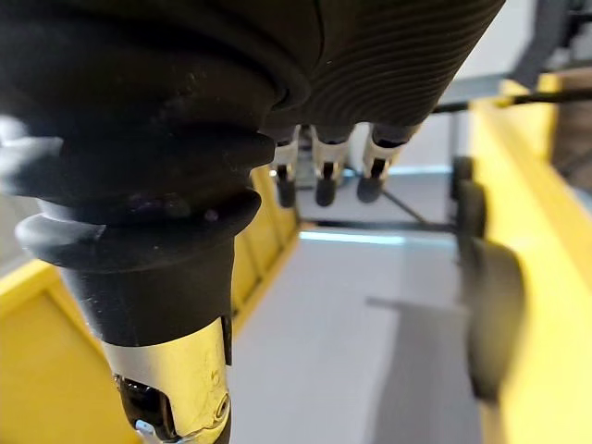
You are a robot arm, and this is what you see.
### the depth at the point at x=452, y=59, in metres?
0.071 m

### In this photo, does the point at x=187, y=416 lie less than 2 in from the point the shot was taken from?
nope

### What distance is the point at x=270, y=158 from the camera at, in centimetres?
7.5 cm

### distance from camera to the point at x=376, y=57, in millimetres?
69 mm

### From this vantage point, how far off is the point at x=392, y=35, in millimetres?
62 mm

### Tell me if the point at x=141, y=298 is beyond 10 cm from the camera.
nope

